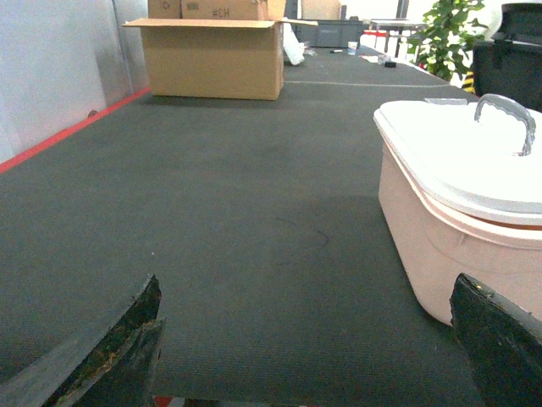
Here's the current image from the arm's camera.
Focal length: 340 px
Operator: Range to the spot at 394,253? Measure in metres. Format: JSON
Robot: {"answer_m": 0.460}
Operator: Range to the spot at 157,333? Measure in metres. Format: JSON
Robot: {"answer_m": 0.092}
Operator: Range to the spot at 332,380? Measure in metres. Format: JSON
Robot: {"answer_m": 0.318}
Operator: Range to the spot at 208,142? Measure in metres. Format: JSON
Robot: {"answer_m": 0.832}
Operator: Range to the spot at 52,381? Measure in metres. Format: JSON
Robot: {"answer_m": 0.062}
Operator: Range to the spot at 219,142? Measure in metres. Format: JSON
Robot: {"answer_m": 0.827}
